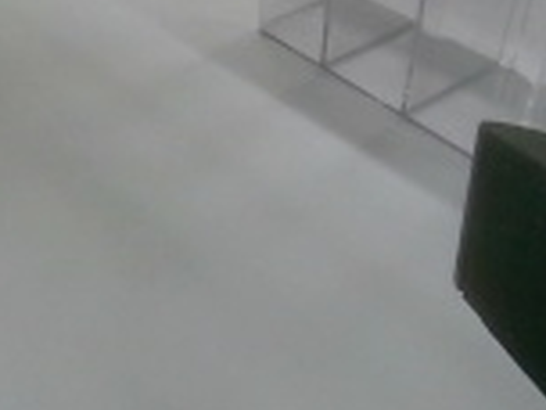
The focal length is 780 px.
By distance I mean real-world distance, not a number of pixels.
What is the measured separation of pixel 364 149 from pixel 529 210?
20.0cm

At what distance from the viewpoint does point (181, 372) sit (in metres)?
0.220

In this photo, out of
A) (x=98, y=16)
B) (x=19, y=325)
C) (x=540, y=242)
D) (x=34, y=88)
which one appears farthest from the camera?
(x=98, y=16)

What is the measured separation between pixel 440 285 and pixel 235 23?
6.36 inches

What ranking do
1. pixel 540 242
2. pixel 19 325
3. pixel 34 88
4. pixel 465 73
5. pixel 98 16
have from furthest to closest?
pixel 98 16, pixel 34 88, pixel 465 73, pixel 19 325, pixel 540 242

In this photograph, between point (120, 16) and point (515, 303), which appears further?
point (120, 16)

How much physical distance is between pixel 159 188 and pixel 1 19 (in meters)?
0.140

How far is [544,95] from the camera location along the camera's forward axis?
270mm

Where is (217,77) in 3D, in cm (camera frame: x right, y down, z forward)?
(-2.3, -5.3, 32.2)

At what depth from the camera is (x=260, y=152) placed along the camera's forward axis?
290 mm

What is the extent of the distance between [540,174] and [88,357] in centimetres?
15.7

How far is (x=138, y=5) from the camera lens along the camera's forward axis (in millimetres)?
361

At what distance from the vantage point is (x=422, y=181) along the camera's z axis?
284 mm

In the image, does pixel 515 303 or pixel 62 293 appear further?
pixel 62 293

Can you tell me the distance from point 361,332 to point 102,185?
99mm

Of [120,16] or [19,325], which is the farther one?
[120,16]

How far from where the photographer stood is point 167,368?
0.220 meters

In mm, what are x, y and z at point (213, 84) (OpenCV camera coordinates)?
(-24, -49, 318)

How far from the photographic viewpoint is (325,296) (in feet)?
0.800

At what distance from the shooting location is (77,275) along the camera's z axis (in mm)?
241

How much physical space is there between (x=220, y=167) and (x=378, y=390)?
97 mm

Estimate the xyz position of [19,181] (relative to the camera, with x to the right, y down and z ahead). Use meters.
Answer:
(-0.090, -0.008, 0.268)

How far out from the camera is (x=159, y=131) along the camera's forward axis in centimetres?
29.4
